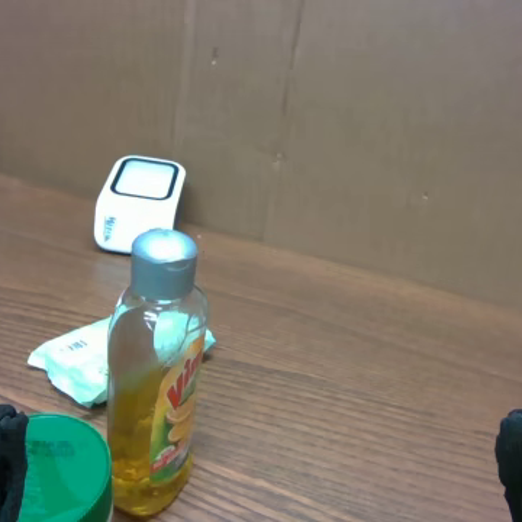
left or right from the gripper to the green-lidded jar at pixel (68, 485): Left.
the green-lidded jar at pixel (68, 485) distance along gripper axis: 6.2 centimetres.
the bottle at pixel (158, 318) along-axis offset from the fingertips: 12.0 centimetres.
left or right from the gripper to the bottle at pixel (158, 318): Left.
